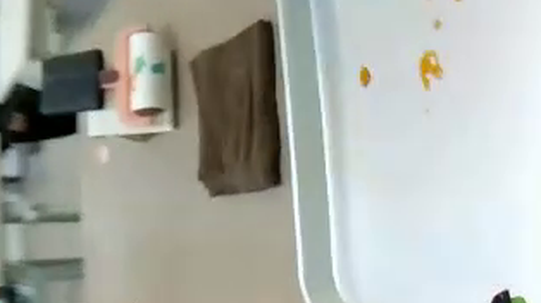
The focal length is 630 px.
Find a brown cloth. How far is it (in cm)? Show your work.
Pixel: (233, 71)
Edges: (231, 38), (242, 191)
Apparent size = √((242 - 231)² + (191 - 38)²) = 153 px
Actual size ≈ 16.0 cm
Distance from the camera = focal length · actual size / apparent size = 630 · 16.0 / 153 = 65.9 cm
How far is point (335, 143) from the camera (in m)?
0.512
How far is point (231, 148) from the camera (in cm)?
65.0
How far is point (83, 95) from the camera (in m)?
0.799
